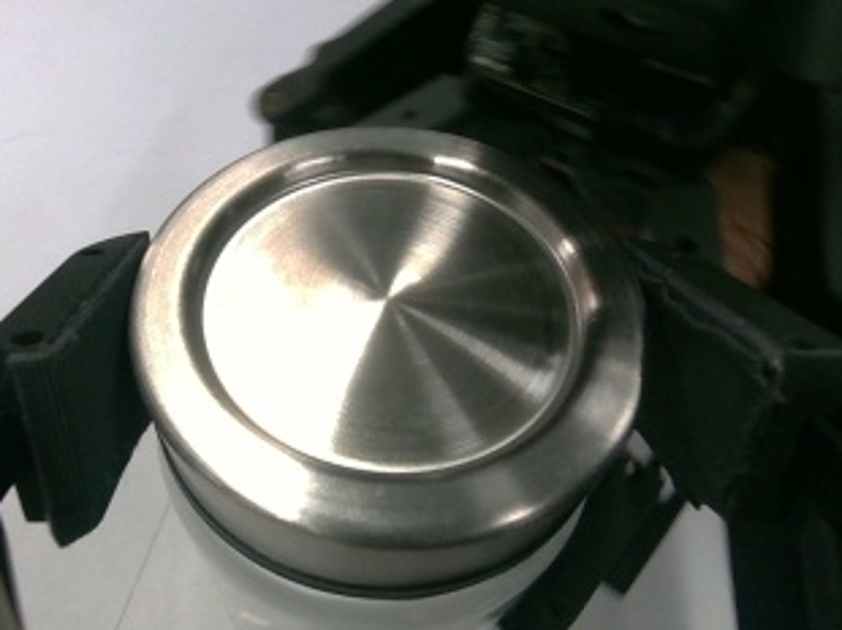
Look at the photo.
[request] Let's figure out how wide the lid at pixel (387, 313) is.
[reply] About 6.6 centimeters, judging by the image.
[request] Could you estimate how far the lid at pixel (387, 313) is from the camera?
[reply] 8.2 centimeters or so.
